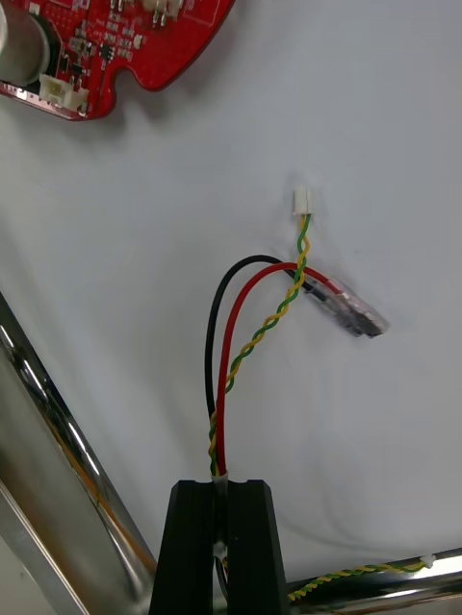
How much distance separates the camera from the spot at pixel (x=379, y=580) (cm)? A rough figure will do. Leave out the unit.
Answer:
16
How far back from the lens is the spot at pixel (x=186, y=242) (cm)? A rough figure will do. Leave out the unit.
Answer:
12
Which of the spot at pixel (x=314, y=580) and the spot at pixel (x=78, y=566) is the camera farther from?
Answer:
spot at pixel (x=314, y=580)
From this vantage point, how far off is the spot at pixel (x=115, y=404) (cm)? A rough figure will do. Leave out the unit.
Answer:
14
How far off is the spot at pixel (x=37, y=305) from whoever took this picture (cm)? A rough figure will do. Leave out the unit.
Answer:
12
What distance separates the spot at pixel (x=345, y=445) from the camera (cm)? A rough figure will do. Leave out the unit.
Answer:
14
